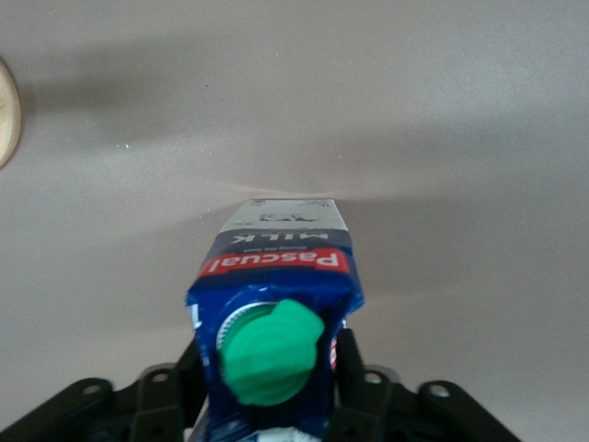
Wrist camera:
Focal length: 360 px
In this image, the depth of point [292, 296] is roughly 117 mm.
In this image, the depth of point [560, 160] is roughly 301 mm.
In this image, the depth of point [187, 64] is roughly 276 mm.
